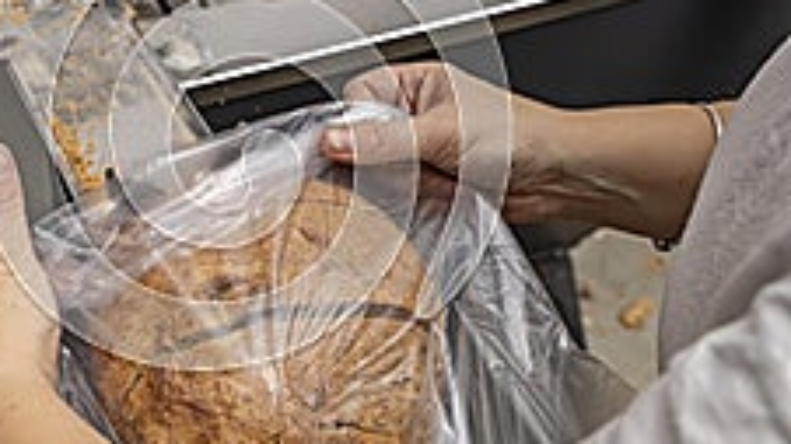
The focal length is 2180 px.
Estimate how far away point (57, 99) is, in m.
1.35
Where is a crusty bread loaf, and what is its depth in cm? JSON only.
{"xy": [281, 368], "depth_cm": 116.8}
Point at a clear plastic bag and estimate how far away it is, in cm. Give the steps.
Pixel: (316, 337)
Endpoints: (43, 253), (610, 414)
Apparent size = sqrt((610 - 43)**2 + (414 - 253)**2) = 589 px
True size ~ 32.3 cm
Depth = focal length * true size / apparent size = 2180 * 32.3 / 589 = 119.5 cm
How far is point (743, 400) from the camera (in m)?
0.82
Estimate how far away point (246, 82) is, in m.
1.44
